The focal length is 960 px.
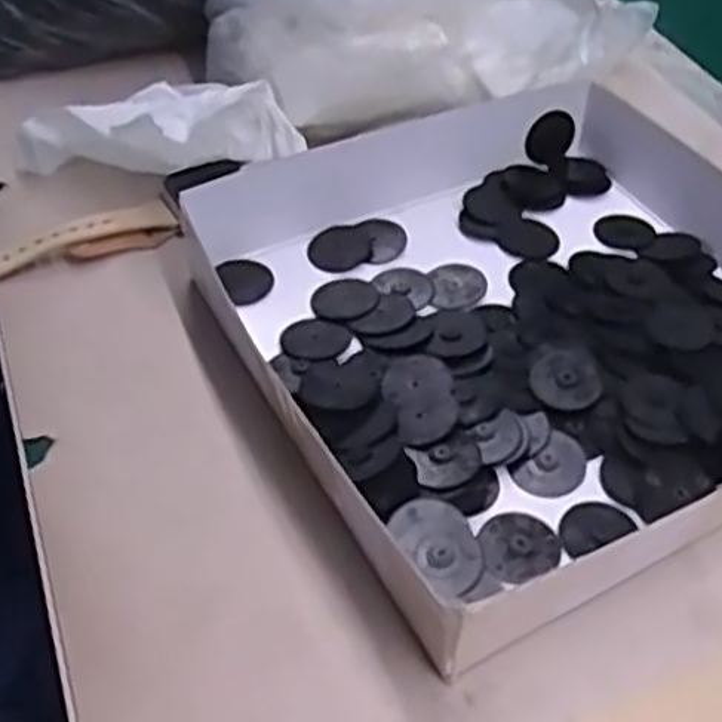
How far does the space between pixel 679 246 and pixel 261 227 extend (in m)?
0.180

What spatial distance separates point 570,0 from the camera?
46.2 cm

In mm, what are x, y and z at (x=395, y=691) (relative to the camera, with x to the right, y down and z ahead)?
(10, 95, 279)

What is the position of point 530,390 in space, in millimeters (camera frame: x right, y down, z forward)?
(62, 11, 349)

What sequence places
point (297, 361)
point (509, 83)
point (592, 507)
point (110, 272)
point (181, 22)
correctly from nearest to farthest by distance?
point (592, 507)
point (297, 361)
point (110, 272)
point (509, 83)
point (181, 22)

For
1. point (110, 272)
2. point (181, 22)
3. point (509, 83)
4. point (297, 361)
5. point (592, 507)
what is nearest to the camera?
point (592, 507)

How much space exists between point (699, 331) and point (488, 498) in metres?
0.112

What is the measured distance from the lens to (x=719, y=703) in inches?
10.64

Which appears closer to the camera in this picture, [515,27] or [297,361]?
[297,361]

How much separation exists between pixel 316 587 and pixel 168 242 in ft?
0.586

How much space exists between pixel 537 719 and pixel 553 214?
0.764 ft

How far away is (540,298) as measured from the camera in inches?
15.19

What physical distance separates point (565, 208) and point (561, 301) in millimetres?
69

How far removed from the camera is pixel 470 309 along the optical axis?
0.384 m

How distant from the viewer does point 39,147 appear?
0.445 meters

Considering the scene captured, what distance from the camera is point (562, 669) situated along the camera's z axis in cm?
28.2

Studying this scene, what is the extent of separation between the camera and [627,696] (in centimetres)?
27.4

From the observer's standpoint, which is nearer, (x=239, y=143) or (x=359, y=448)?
(x=359, y=448)

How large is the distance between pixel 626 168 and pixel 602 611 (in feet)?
0.749

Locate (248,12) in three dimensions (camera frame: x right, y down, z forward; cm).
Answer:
(-5.3, -16.5, 45.5)

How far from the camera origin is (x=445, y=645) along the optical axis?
26.3 centimetres

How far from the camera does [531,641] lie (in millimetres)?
288

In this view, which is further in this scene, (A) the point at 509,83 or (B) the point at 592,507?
(A) the point at 509,83
